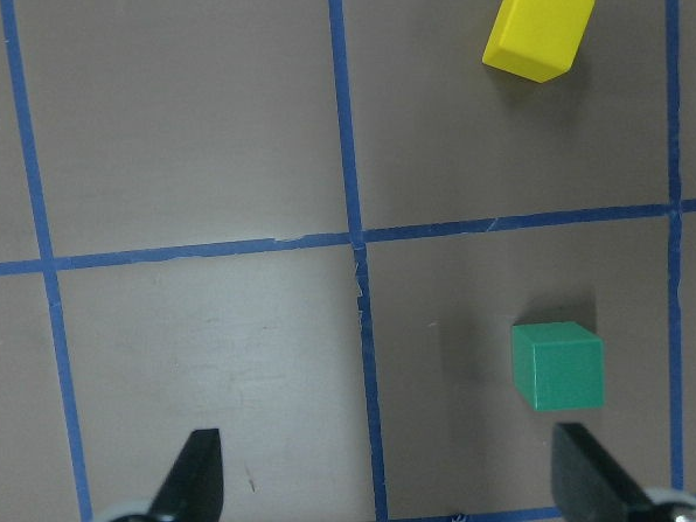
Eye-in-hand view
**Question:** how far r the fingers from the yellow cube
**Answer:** 29.8 centimetres

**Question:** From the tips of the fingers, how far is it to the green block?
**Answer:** 25.1 centimetres

